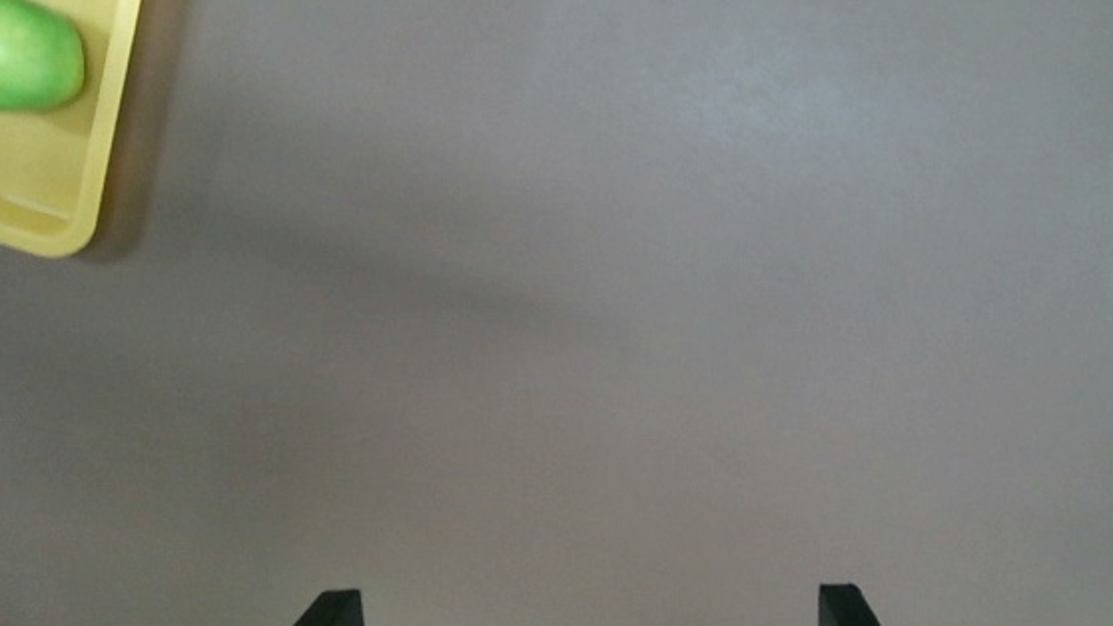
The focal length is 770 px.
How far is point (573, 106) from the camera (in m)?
0.576
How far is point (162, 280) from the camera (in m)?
0.597
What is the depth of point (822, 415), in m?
0.648
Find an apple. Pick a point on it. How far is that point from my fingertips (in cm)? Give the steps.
Where the fingertips would meet: at (592, 601), depth ~ 16.4 cm
Apple: at (38, 56), depth ~ 49.9 cm
Forward = object depth - fingertip depth = 49.9 - 16.4 = 33.5 cm
Right of the fingertips ~ -38.3 cm
Down from the fingertips ~ -23.2 cm
Total distance = sqrt(forward**2 + right**2 + down**2) = sqrt(33.5**2 + (-38.3)**2 + (-23.2)**2) = 55.9 cm
